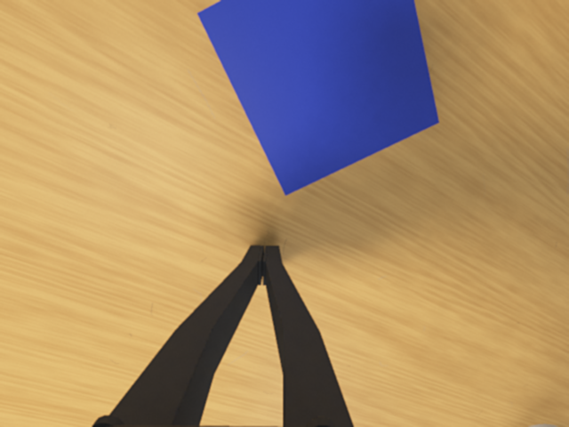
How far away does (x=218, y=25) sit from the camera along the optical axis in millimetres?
115

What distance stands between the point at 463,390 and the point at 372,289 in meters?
0.156

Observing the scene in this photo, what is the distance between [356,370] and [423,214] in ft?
0.453

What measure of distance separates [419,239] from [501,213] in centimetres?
5.7

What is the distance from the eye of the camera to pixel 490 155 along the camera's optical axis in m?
0.154

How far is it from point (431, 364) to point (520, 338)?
78mm

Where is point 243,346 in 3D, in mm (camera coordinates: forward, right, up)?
(188, -30, -97)

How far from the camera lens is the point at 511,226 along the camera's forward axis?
17.4 cm

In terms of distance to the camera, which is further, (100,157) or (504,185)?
(504,185)

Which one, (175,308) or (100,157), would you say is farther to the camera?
(175,308)

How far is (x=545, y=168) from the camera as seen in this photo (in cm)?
16.1

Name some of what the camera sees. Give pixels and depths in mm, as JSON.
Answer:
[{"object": "tile", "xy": [324, 78], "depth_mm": 128}]

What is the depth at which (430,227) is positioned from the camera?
0.550 feet

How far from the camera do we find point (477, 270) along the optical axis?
185 mm

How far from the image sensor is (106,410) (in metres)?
0.196

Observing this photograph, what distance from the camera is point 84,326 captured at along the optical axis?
167 mm

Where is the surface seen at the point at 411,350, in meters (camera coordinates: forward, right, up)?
(0.207, 0.102, -0.110)

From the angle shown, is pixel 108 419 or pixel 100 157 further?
pixel 100 157
